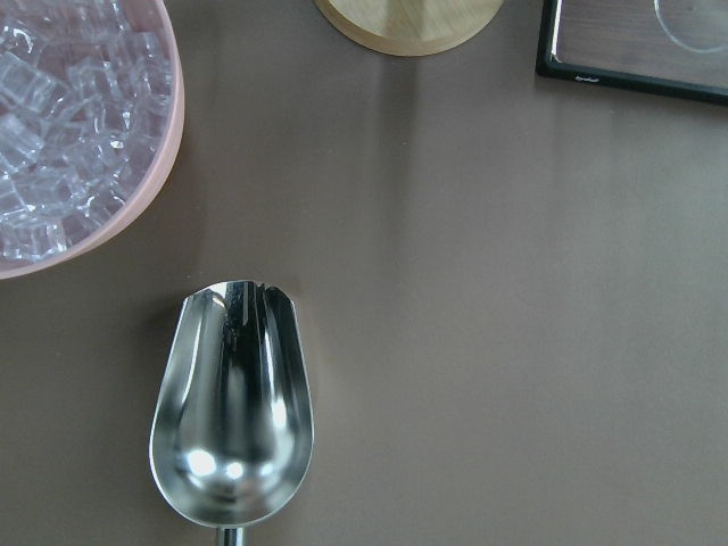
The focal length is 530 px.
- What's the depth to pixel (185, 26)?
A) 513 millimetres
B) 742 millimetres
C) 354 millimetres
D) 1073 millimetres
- C) 354 millimetres
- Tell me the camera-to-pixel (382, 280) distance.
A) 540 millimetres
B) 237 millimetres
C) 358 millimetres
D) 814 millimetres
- C) 358 millimetres
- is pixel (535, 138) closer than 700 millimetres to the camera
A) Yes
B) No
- A) Yes
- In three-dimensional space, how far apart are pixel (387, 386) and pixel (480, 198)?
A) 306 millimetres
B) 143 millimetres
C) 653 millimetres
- B) 143 millimetres
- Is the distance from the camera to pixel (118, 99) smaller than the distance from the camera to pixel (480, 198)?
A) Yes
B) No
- A) Yes
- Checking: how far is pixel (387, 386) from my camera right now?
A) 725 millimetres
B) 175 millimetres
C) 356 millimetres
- C) 356 millimetres
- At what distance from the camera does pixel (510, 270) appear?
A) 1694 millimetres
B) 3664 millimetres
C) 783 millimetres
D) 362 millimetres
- D) 362 millimetres
